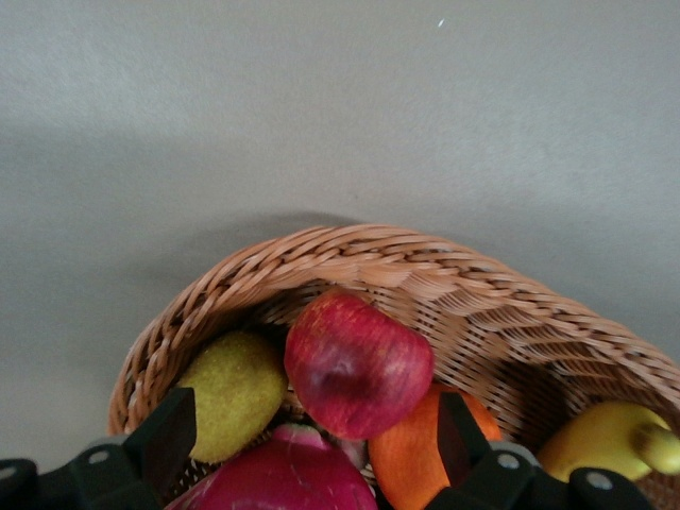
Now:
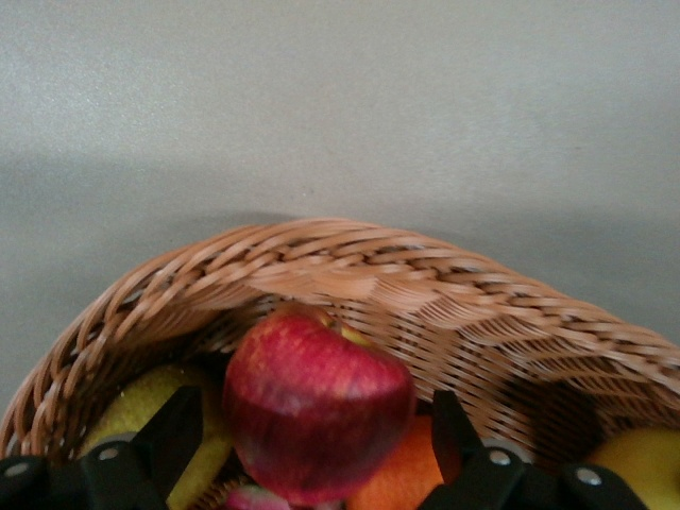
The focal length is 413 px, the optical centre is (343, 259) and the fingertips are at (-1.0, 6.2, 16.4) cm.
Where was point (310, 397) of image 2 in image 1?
[359, 354]
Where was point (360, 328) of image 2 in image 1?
[388, 310]
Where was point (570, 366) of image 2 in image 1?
[555, 350]
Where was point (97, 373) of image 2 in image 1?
[193, 333]
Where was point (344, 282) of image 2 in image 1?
[385, 273]
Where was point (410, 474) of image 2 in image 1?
[423, 423]
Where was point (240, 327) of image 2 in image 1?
[290, 305]
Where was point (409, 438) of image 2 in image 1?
[426, 396]
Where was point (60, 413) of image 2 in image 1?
[164, 362]
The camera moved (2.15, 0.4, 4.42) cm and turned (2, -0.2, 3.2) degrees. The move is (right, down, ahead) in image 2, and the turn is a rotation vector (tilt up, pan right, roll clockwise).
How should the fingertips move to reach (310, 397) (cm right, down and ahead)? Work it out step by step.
Match in image 1: (359, 354)
Lens distortion: small
Without the rotation = (359, 354) rotated by (-2, 0.2, -3.2) degrees = (366, 368)
Disparity in x = 366 - 310 = 56 px
Pixels from centre = 366 - 343 = 23 px
Depth = (focal length × move right - pixels from centre × move ahead) / disparity = (413 × 2.15 - 23 × 4.42) / 56 = (887.95 - 101.66) / 56 = 786.29 / 56 = 14.0 cm
Right of the camera = (x - centre x) × depth / focal length = (310 - 343) × 14.0 / 413 = -1.1 cm
Down from the camera = (y - centre y) × depth / focal length = (397 - 259) × 14.0 / 413 = 4.7 cm
From the fingertips = (right, down, depth) - fingertips = (-1.1, 4.7, 14.0) - (-1.0, 6.2, 16.4) = (-0.1, -1.5, -2.4) cm
Between the fingers? maybe
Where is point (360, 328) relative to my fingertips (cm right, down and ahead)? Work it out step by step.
Match in image 1: (388, 310)
Lens distortion: small
Without the rotation = (388, 310) rotated by (-2, 0.2, -3.2) degrees = (393, 322)
Disparity in x = 393 - 360 = 33 px
Pixels from centre = 393 - 343 = 50 px
Depth = (focal length × move right - pixels from centre × move ahead) / disparity = (413 × 2.15 - 50 × 4.42) / 33 = (887.95 - 221) / 33 = 666.95 / 33 = 20.2 cm
Right of the camera = (x - centre x) × depth / focal length = (360 - 343) × 20.2 / 413 = 0.8 cm
Down from the camera = (y - centre y) × depth / focal length = (328 - 259) × 20.2 / 413 = 3.4 cm
From the fingertips = (right, down, depth) - fingertips = (0.8, 3.4, 20.2) - (-1.0, 6.2, 16.4) = (1.8, -2.8, 3.8) cm
Between the fingers? no
